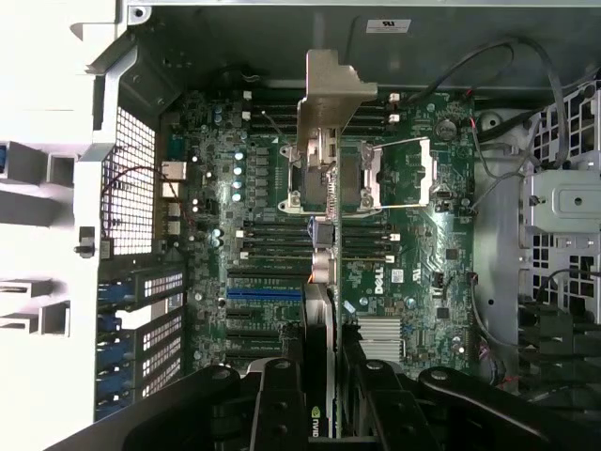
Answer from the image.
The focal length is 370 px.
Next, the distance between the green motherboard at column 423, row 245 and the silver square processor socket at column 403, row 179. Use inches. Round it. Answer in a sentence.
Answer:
They're about 3 in apart.
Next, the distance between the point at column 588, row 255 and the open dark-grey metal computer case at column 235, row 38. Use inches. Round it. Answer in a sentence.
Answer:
They're about 13 in apart.
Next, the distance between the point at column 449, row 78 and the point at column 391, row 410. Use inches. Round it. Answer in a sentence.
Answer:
They're about 13 in apart.
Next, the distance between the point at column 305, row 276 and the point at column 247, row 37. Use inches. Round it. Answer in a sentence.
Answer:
They're about 8 in apart.
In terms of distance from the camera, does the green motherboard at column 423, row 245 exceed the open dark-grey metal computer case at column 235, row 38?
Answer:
Yes.
